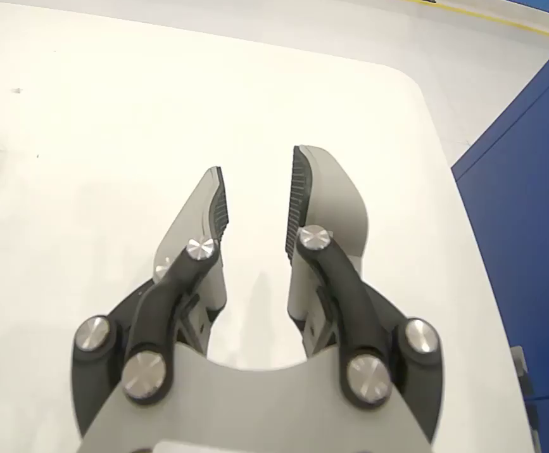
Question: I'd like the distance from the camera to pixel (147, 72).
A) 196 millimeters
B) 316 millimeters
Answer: B

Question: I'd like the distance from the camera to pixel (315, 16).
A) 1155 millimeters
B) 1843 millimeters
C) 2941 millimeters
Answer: B

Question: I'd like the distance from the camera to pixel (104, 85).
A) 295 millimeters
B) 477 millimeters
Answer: A

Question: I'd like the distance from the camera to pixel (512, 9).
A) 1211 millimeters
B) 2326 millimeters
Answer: B

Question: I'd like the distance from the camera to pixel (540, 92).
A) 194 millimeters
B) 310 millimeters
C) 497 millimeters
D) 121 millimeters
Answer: B

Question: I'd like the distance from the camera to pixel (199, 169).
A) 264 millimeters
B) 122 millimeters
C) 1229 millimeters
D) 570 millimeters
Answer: A

